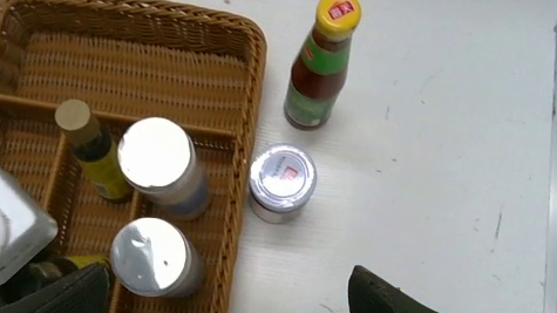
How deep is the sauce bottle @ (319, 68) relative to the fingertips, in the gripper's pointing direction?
0.268 metres
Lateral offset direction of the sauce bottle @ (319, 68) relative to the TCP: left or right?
right
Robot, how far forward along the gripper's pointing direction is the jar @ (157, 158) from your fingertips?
0.181 metres
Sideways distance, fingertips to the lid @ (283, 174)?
right 0.039 metres
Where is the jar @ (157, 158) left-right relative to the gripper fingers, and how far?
left 0.062 metres
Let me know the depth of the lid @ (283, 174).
0.415 metres
